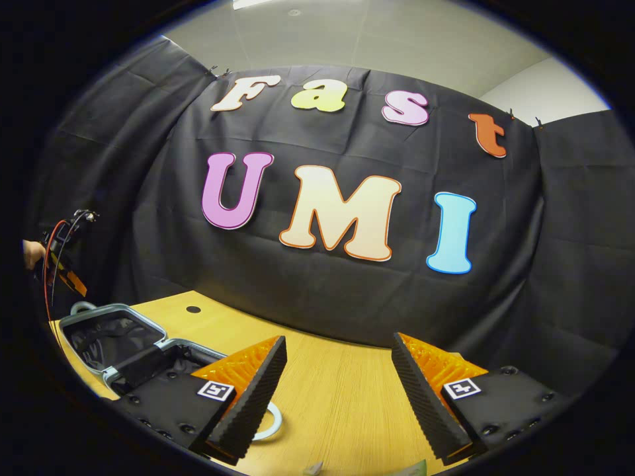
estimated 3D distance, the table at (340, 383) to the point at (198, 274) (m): 0.62
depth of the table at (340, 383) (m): 0.41
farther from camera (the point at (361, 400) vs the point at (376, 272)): point at (376, 272)
